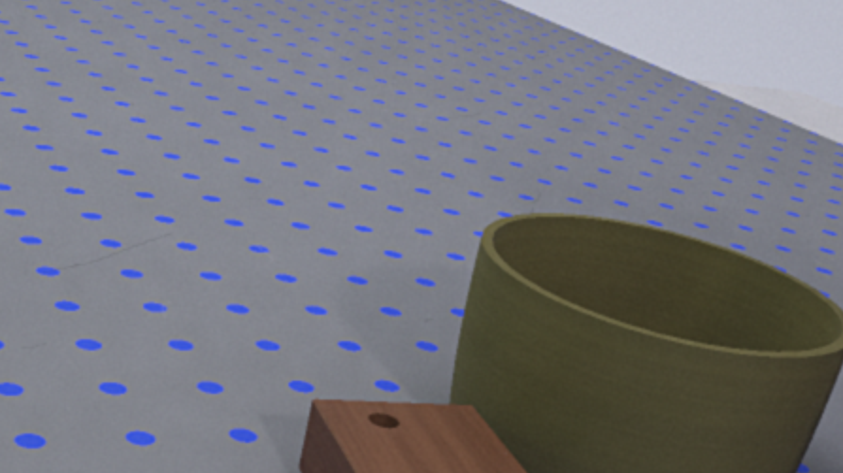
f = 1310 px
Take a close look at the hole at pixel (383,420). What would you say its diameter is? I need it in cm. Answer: 0.7 centimetres.
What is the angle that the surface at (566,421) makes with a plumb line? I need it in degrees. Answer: 3 degrees.
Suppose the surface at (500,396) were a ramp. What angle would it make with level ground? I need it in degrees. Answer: 86 degrees.
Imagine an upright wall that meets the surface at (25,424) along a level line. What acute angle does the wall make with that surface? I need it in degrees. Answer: 90 degrees.
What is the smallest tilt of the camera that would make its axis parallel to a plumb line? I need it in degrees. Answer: 73 degrees.
